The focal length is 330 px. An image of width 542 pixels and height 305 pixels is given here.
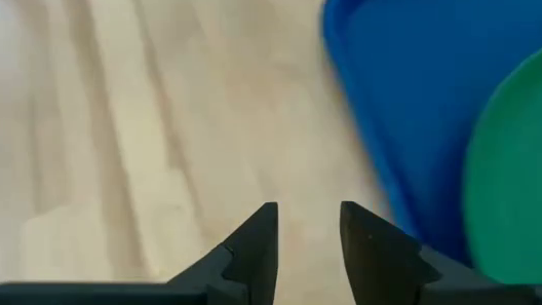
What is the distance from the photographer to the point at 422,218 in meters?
0.211

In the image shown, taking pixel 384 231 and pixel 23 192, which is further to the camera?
pixel 23 192

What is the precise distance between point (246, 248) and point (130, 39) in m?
0.279

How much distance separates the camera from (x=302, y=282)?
0.208 m

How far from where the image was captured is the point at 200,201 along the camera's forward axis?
0.235 metres

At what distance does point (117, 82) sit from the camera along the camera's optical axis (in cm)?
28.1

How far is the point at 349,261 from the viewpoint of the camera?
0.307 feet

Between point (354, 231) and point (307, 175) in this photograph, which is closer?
point (354, 231)

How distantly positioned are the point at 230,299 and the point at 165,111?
0.780ft

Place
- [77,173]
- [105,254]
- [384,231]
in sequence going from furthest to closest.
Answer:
[77,173], [105,254], [384,231]

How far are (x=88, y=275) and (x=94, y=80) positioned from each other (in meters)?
0.159

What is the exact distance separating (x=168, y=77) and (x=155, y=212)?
111 millimetres

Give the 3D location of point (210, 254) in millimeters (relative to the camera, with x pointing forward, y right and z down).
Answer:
(69, -13, 21)

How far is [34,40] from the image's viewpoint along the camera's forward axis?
311 millimetres

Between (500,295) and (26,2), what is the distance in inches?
16.92

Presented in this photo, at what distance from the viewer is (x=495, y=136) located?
210mm

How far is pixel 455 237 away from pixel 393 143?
71 millimetres

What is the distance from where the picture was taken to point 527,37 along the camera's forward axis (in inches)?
9.54

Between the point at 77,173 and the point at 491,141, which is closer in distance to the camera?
the point at 491,141

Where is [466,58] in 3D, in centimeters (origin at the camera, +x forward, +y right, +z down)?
(24.4, 14.5, -7.0)

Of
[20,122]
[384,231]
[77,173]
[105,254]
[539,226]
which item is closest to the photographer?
[384,231]

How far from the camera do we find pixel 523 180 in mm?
203

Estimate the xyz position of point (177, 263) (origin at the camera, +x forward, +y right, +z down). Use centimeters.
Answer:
(22.3, -6.3, 7.5)
